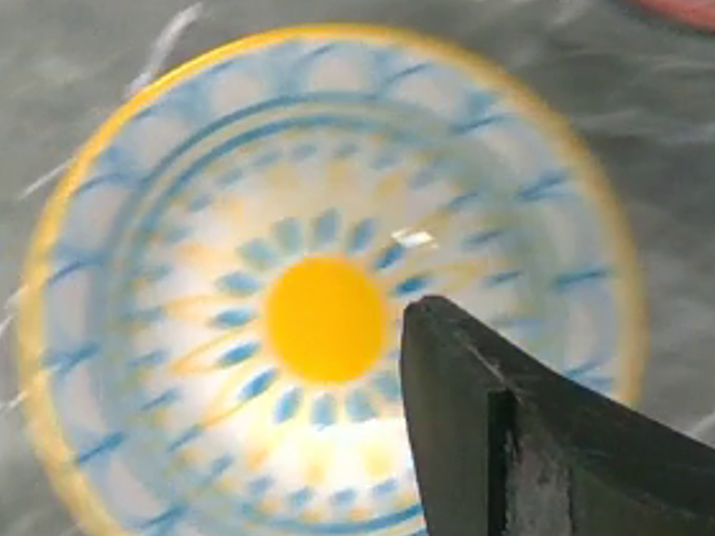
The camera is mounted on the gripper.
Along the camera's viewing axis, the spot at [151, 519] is 211 mm out.
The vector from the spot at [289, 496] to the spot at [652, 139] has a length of 135 mm.
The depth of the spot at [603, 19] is 279 mm.
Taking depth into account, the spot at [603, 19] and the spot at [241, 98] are 115 mm apart.
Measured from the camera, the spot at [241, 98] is 217 mm away.
